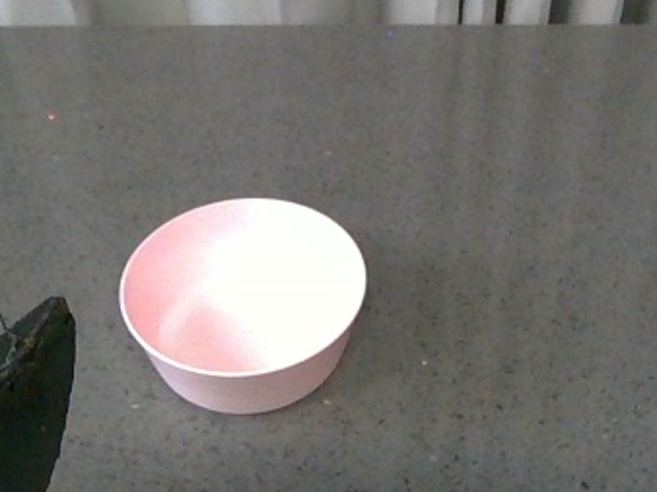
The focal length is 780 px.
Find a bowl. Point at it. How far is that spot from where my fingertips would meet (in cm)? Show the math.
Where the fingertips would meet: at (392, 319), depth ≈ 10.0 cm
Bowl: at (242, 296), depth ≈ 43.7 cm
Forward = object depth - fingertip depth = 43.7 - 10.0 = 33.7 cm
Right of the fingertips ≈ -5.8 cm
Down from the fingertips ≈ 6.3 cm
Distance = √(forward² + right² + down²) = √(33.7² + (-5.8)² + 6.3²) = 34.8 cm
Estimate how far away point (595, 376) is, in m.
0.388
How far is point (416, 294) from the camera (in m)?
0.438
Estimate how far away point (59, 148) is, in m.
0.563
